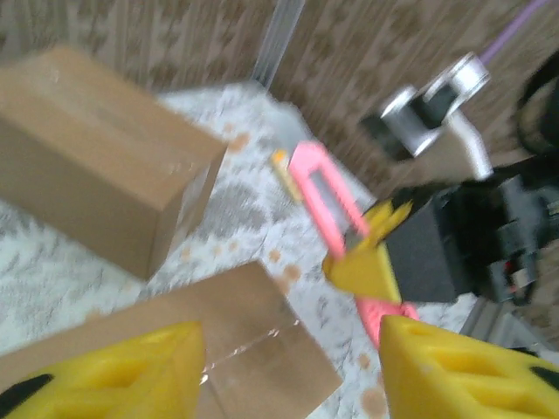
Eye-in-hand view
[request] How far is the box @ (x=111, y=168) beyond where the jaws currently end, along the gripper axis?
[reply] Around 24.0 cm
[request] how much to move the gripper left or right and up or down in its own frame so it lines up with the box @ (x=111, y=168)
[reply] Left by 16.7 cm, down by 3.4 cm
